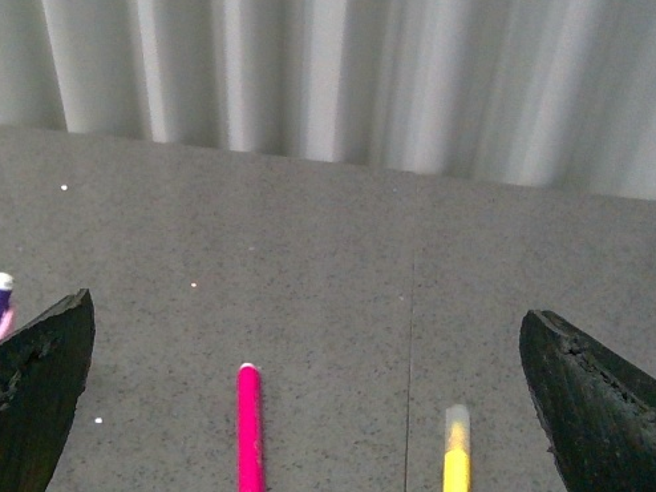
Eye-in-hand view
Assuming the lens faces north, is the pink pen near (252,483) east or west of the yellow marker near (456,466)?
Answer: west
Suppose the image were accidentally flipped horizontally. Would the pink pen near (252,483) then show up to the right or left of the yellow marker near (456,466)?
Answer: right
